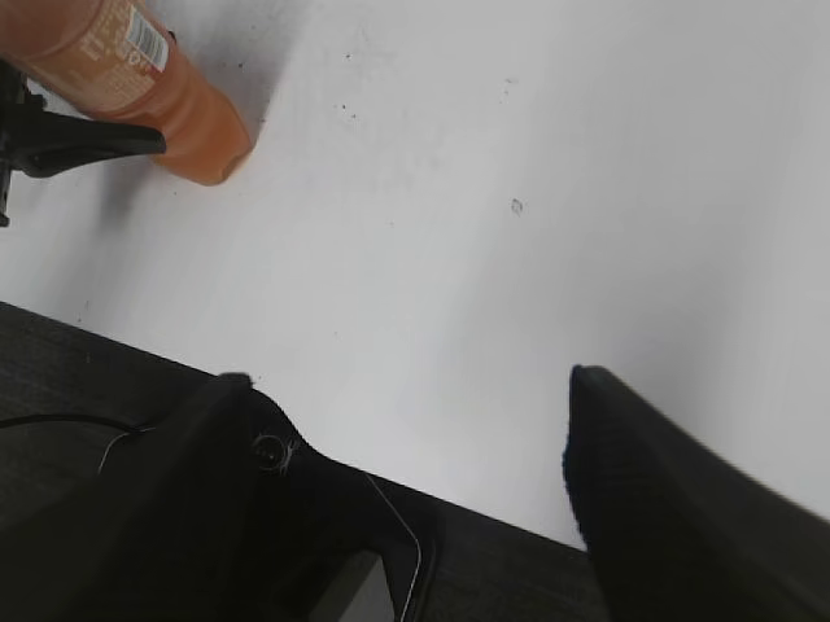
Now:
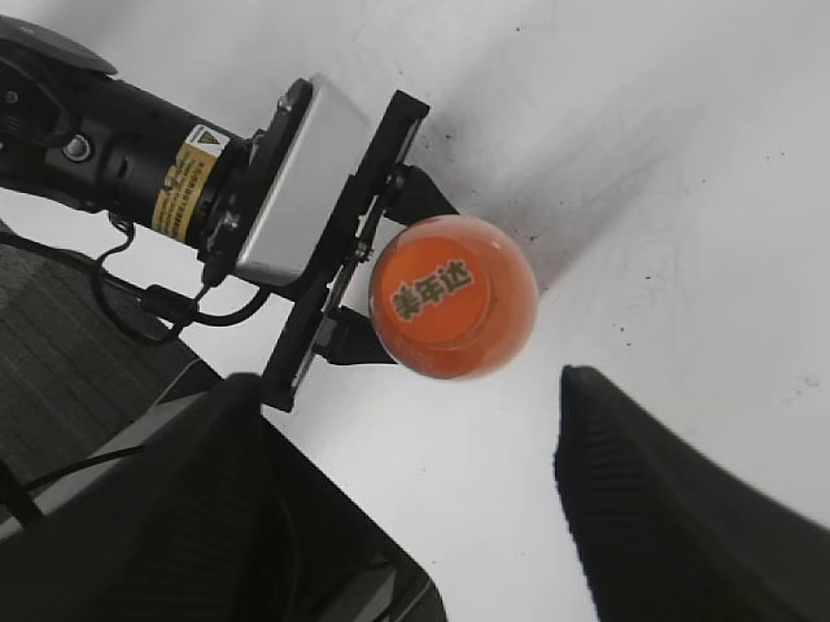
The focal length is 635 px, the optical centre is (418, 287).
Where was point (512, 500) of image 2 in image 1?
[308, 292]
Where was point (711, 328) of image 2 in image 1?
[415, 74]
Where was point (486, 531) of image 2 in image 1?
[295, 330]
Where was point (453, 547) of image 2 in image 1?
[270, 358]
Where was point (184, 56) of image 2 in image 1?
out of view
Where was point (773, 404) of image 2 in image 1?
[490, 112]
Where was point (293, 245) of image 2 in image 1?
out of view
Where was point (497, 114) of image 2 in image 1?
out of view
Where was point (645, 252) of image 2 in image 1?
[337, 37]
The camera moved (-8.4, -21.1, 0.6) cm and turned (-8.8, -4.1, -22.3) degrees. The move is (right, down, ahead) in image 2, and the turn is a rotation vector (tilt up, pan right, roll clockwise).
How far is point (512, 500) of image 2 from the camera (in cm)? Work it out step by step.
Same point in image 1: (308, 292)
Lens distortion: small
Without the rotation = (308, 292) rotated by (8.8, 4.1, 22.3) degrees = (377, 163)
Disparity in y = 163 − 500 = -337 px
Pixels from centre = 163 − 287 = -124 px
Depth = (focal length × move down − pixels from centre × move ahead) / disparity = (635 × (-21.1) − (-124) × 0.6) / (-337) = (-13398.5 − (-74.4)) / (-337) = -13324.1 / (-337) = 39.5 cm
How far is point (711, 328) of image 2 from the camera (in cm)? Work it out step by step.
Same point in image 1: (415, 74)
Lens distortion: small
Without the rotation = (415, 74) rotated by (8.8, 4.1, 22.3) degrees = (568, -15)
Disparity in y = -15 − 328 = -343 px
Pixels from centre = -15 − 287 = -302 px
Depth = (focal length × move down − pixels from centre × move ahead) / disparity = (635 × (-21.1) − (-302) × 0.6) / (-343) = (-13398.5 − (-181.2)) / (-343) = -13217.3 / (-343) = 38.5 cm
